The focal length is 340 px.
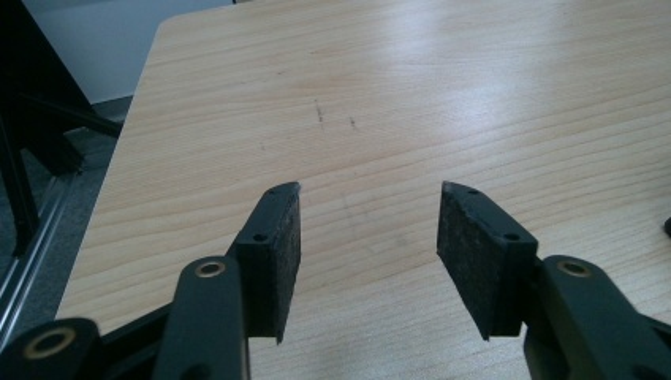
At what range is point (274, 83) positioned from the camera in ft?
0.945

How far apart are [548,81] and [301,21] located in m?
0.253

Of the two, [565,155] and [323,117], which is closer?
[565,155]

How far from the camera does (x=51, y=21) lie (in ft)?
3.786

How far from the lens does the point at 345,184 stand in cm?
20.0

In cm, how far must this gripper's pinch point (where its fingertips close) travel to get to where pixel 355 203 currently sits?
7.6

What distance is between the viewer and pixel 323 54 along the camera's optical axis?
0.314 meters

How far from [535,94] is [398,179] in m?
0.129

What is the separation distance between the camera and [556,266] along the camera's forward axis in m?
0.067

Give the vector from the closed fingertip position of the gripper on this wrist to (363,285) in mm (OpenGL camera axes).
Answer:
(3, -36, -42)

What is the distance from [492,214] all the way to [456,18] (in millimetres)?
320

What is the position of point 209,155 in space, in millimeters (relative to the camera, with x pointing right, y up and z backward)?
(-86, 23, -232)

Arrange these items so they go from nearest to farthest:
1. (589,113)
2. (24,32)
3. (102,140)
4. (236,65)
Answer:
1. (589,113)
2. (236,65)
3. (24,32)
4. (102,140)

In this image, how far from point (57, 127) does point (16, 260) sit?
0.453 m

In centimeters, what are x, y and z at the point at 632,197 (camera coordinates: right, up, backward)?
(15.0, -0.4, -17.2)

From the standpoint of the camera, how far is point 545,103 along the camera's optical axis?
0.232 m

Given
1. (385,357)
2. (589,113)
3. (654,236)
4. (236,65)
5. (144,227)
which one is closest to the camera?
(385,357)

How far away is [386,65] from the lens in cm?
28.9

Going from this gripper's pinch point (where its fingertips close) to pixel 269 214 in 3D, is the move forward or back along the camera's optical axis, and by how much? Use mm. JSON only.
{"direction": "back", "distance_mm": 29}

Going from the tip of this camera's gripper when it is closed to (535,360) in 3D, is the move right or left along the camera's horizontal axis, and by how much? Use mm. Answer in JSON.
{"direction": "right", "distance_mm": 31}

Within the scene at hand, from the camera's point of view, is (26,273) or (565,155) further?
(26,273)

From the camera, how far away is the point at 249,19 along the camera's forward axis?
395mm

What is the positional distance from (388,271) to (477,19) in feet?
0.949

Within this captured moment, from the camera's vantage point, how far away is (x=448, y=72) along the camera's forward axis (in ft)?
0.893

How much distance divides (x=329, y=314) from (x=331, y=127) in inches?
5.21

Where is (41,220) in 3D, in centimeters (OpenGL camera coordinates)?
(-94.0, -9.9, -108.6)

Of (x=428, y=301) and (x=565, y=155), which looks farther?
(x=565, y=155)
